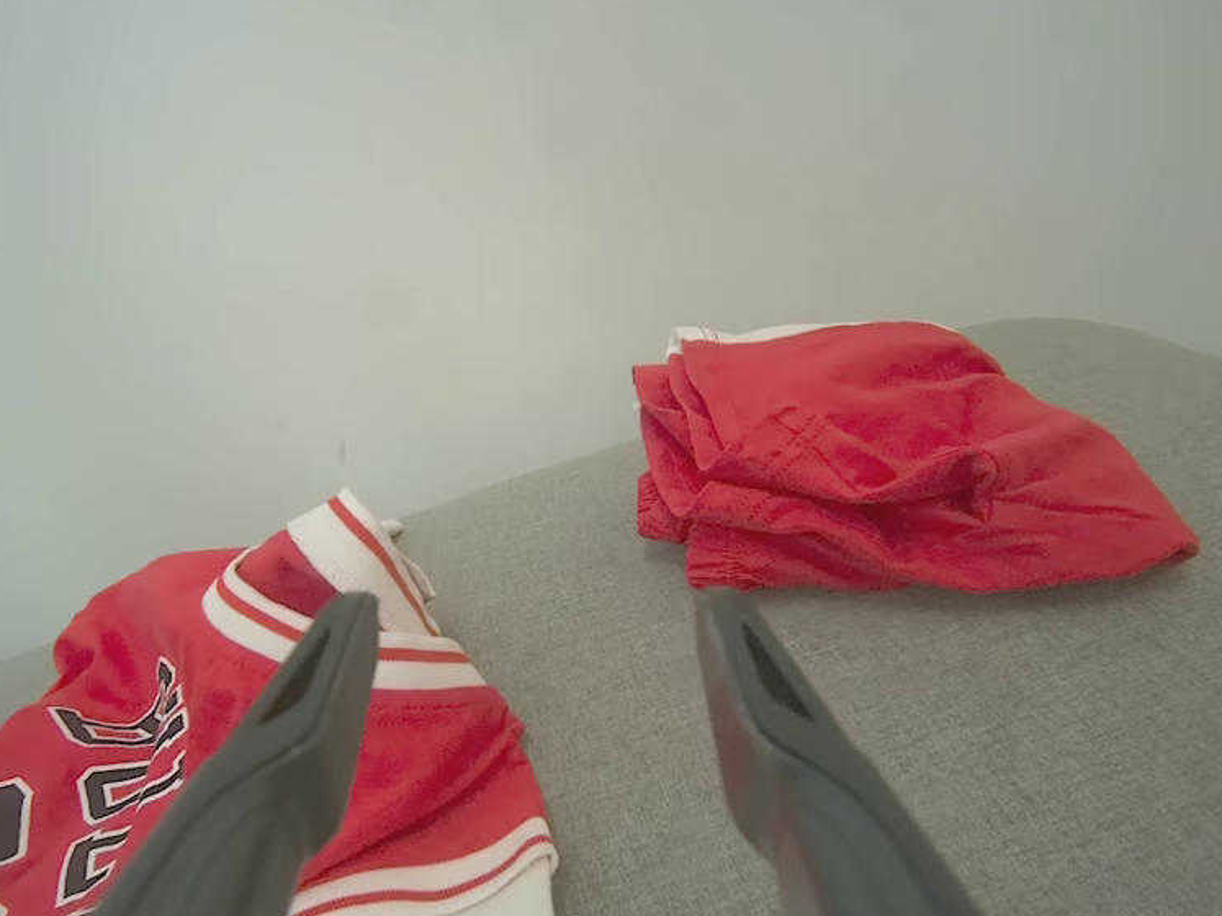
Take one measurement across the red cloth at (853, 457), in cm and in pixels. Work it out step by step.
Physical size ≈ 15.0 cm
Edges: (648, 457), (1131, 457)
Size in pixels = 1131 − 648 = 483 px
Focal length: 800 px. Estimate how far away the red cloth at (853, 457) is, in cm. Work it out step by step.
Depth = focal length × physical size ÷ size in pixels = 800 × 15.0 ÷ 483 = 24.8 cm
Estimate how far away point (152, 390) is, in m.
0.53
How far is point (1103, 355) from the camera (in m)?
0.38
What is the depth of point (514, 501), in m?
0.39
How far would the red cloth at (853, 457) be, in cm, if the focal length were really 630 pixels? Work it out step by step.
Depth = focal length × physical size ÷ size in pixels = 630 × 15.0 ÷ 483 = 19.6 cm
